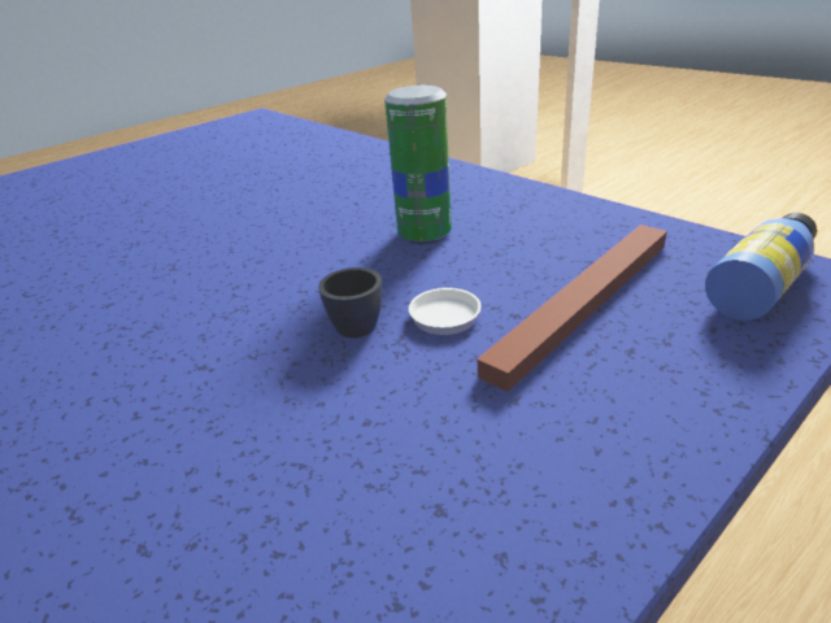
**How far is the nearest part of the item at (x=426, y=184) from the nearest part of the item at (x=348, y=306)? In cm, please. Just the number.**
12

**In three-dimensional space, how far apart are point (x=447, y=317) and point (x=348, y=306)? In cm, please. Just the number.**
8

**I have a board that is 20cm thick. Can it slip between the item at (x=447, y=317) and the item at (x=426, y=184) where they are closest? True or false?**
false

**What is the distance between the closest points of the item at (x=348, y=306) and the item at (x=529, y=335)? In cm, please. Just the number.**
9

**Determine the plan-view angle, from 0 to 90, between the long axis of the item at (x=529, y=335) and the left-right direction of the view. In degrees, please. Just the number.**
48

